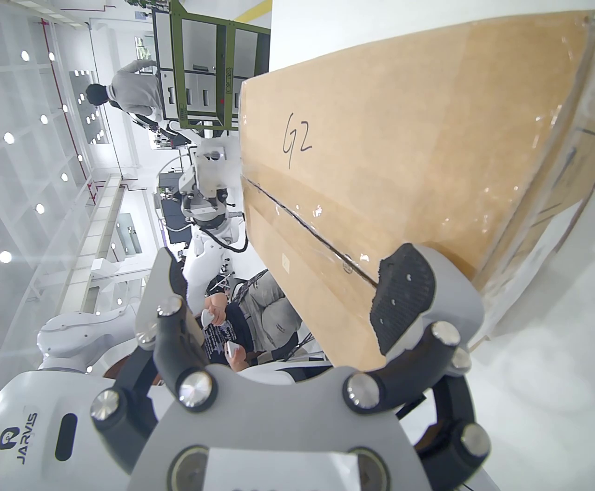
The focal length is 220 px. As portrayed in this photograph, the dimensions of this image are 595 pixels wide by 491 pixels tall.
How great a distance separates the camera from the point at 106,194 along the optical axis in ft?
17.683

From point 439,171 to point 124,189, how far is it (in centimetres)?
696.1

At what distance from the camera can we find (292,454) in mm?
43

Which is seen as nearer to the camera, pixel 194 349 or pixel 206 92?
pixel 194 349

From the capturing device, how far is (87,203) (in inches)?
214.35

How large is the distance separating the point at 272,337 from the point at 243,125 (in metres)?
0.985

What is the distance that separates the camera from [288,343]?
1.132 m

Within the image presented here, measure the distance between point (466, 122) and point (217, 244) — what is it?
18.61 inches

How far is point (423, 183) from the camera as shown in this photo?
89mm

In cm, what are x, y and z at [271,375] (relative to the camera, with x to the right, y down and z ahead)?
(-5.0, 35.1, 54.5)

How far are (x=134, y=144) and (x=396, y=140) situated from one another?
676.5cm

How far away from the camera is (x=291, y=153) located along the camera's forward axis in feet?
0.635

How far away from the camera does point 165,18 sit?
131.5 cm

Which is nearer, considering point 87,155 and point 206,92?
point 206,92

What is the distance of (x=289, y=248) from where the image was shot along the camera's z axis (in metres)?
0.236

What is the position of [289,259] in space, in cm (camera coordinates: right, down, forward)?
(-0.3, 2.6, 24.2)

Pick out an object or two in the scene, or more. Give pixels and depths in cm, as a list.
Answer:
- box [396,140]: 9.8 cm

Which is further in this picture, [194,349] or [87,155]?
[87,155]
